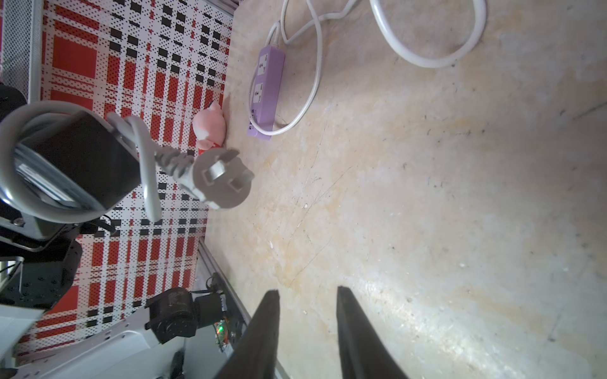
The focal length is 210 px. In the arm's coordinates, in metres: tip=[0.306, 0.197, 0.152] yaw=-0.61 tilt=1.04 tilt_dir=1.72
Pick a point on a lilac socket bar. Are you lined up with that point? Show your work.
Lilac socket bar: pixel (266, 92)
Where the gripper would land if lowered vertically: (432, 273)
Offset right in the image ≈ -0.245 m
Offset up in the image ≈ 0.275 m
Image right, in the arm's axes = (cos(yaw), sin(yaw)) = (cos(-0.61), sin(-0.61)) = (0.820, -0.573)
Image up, in the arm's axes = (-sin(yaw), cos(yaw)) = (0.573, 0.820)
Move = offset right * image right + offset up * image up = -0.245 * (0.820, -0.573) + 0.275 * (0.573, 0.820) = (-0.043, 0.366) m
New position = tip + move = (0.306, 0.197) + (-0.043, 0.366) = (0.263, 0.563) m
Distance to move = sqrt((-0.043)^2 + 0.366^2) = 0.369 m
Lined up (within 0.02 m)? 0.369 >= 0.02, so no
